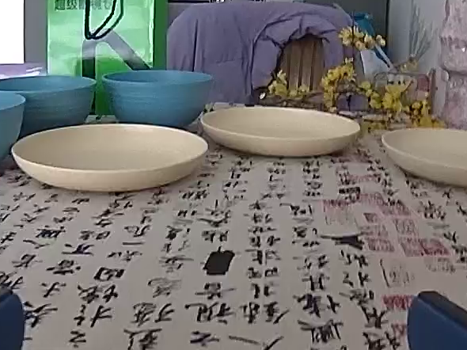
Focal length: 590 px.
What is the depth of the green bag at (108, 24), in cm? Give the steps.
True size ≈ 18.4 cm
Edges: (48, 23), (166, 26)
Apparent size = √((166 − 48)² + (26 − 23)²) = 118 px
Depth = focal length × true size ÷ apparent size = 590 × 18.4 ÷ 118 = 92.0 cm
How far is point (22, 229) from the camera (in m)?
0.44
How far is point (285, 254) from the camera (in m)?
0.41
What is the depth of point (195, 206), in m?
0.50
